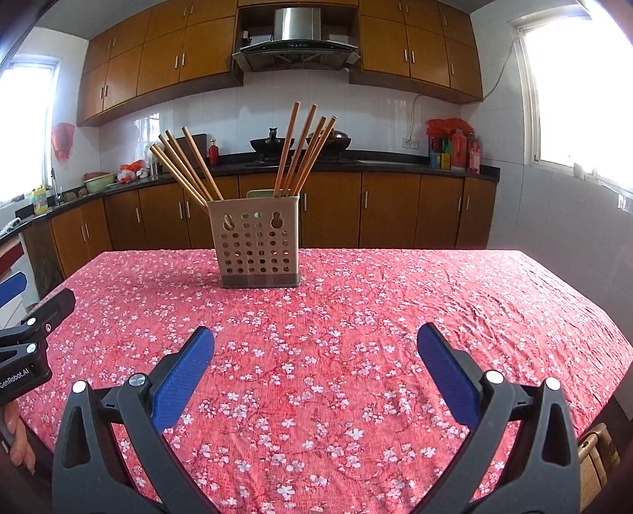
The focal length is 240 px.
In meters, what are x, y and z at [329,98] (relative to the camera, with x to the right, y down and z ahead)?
(0.115, -1.320, 1.729)

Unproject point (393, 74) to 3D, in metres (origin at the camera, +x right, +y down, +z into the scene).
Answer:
(0.571, -1.343, 1.367)

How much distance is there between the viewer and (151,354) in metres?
0.23

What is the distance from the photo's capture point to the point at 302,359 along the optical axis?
249 mm

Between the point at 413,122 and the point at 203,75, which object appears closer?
the point at 203,75

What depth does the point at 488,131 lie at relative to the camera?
1.50 meters

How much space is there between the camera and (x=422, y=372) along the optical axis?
0.729ft

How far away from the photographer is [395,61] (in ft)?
4.28

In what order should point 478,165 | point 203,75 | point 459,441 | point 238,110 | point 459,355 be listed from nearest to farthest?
point 459,355 → point 459,441 → point 203,75 → point 478,165 → point 238,110

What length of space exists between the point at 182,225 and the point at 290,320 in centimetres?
148.1

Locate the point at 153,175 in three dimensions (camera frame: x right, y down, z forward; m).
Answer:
(-1.426, -0.717, 1.712)

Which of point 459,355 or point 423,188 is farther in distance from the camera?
point 423,188

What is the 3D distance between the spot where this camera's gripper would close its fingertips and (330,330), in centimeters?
17.5

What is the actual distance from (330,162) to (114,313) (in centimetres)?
143.6

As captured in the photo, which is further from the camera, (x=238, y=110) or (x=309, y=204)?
(x=238, y=110)

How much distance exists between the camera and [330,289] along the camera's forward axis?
0.39 metres

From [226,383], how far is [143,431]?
19.4 cm

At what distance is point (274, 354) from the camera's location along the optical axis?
0.25 metres

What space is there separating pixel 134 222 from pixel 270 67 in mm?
1600

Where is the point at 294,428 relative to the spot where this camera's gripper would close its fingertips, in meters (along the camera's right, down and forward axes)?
(-0.019, 0.109, 0.042)

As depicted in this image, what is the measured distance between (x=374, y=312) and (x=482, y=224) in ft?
6.15

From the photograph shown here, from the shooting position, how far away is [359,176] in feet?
4.78

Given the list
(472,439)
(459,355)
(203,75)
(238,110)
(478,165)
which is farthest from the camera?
(238,110)

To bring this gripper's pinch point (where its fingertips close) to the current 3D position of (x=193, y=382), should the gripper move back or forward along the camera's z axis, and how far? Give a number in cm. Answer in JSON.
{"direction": "back", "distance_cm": 4.7}

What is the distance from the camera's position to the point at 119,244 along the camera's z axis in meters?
1.47

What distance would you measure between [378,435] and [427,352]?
0.13 m

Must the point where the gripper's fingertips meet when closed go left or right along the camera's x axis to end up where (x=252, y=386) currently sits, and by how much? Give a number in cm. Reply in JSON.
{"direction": "left", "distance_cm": 6.3}
